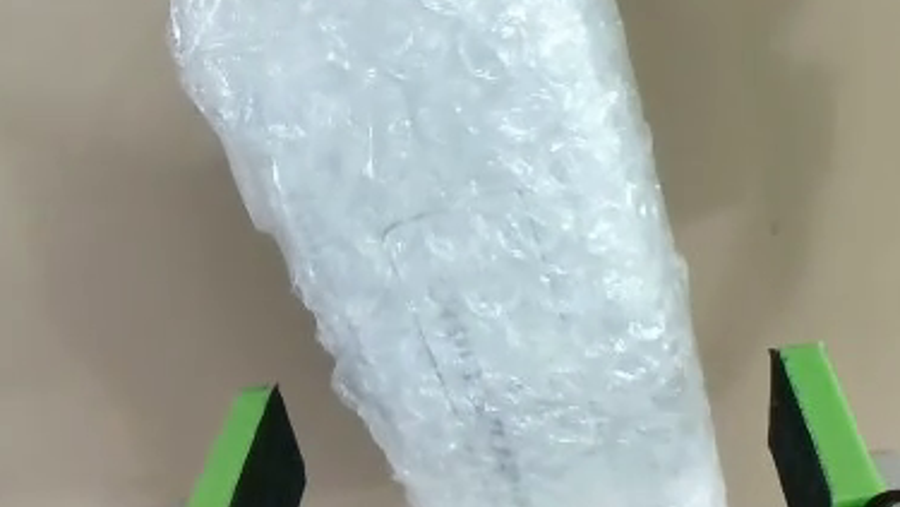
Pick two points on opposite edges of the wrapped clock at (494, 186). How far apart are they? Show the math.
Actual span ≈ 5.3 cm
Endpoints: (277, 242), (652, 146)
Span in pixels = √((652 − 277)² + (242 − 146)²) = 387 px
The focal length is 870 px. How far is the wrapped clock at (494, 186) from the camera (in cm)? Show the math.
Depth = focal length × actual span ÷ span in pixels = 870 × 5.3 ÷ 387 = 11.9 cm
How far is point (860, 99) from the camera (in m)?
0.208
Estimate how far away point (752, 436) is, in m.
0.239
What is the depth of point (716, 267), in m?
0.218
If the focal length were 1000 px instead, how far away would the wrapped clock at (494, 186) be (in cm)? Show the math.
Depth = focal length × actual span ÷ span in pixels = 1000 × 5.3 ÷ 387 = 13.7 cm
